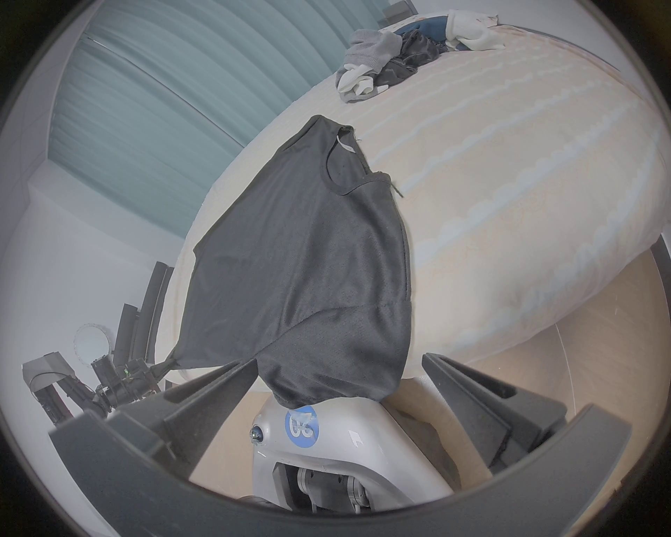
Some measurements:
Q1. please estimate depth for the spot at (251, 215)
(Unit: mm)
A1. 356

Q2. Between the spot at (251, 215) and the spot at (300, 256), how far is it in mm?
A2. 225

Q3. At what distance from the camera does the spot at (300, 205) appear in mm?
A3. 257

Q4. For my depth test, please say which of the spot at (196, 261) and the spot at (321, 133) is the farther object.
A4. spot at (196, 261)

